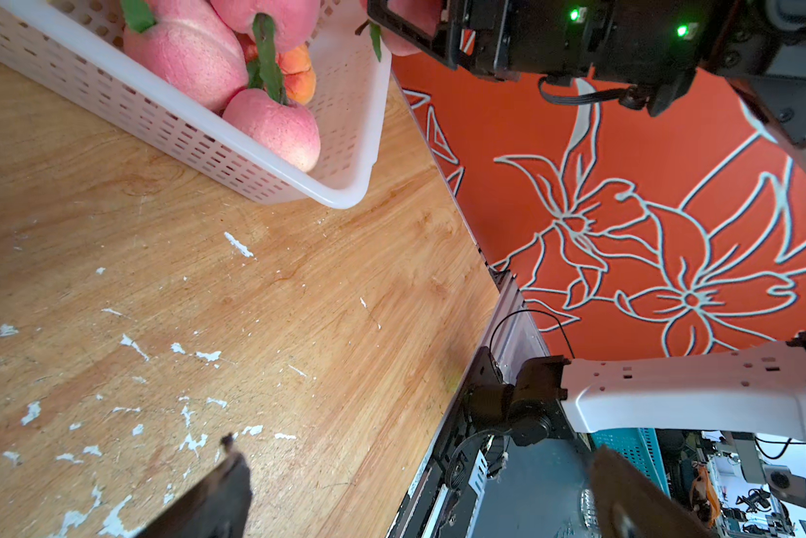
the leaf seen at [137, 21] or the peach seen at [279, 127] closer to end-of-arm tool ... the peach
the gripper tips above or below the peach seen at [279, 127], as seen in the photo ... below
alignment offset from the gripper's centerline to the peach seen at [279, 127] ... 9.6 cm left, 7.5 cm up
